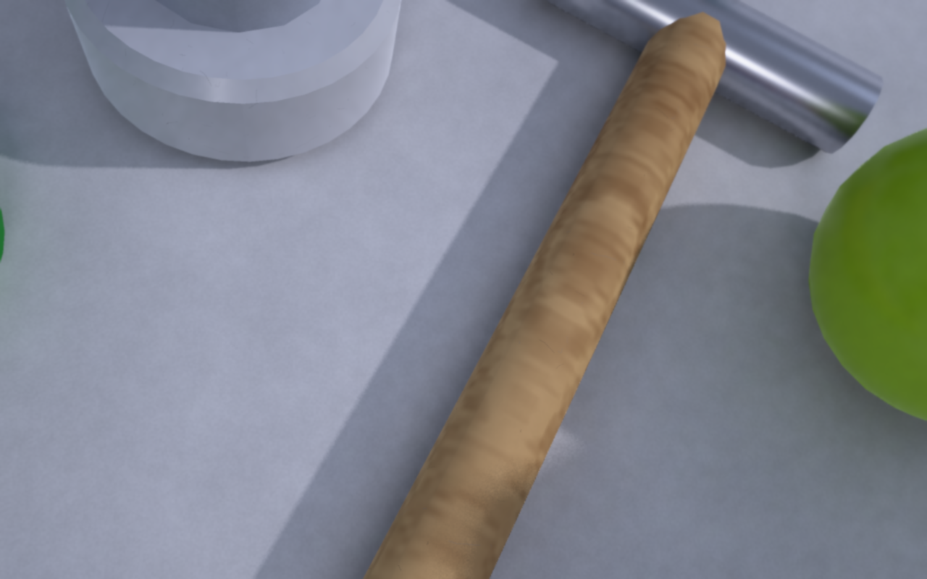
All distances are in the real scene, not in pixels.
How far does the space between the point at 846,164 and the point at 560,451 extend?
140 mm

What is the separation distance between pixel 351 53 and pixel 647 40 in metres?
0.098

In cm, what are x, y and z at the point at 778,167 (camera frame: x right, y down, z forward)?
(10.0, -3.9, 25.6)

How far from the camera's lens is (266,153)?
216 mm

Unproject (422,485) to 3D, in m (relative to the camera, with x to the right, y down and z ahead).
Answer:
(-0.009, 0.044, 0.179)

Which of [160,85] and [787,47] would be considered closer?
[160,85]

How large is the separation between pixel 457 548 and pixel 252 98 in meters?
0.115

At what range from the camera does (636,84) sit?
23.2cm

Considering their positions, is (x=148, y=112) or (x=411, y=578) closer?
(x=411, y=578)

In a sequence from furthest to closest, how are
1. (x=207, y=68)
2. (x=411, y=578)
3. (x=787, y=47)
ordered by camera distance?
(x=787, y=47) → (x=207, y=68) → (x=411, y=578)

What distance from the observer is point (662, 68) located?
23.1 cm

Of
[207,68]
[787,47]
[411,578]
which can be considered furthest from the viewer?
[787,47]

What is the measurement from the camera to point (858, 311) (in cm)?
19.5

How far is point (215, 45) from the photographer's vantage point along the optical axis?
0.637 ft

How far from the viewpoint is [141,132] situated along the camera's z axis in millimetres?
220

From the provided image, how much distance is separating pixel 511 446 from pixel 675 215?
0.326 ft

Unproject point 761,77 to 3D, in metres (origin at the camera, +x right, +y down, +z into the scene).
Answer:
(0.089, -0.063, 0.242)

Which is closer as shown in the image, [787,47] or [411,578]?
[411,578]

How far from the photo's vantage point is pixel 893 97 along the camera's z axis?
27.6 cm

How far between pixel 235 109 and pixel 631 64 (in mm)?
130

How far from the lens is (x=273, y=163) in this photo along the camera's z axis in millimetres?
224

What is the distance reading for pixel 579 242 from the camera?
0.204 m

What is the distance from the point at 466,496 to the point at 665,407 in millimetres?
71
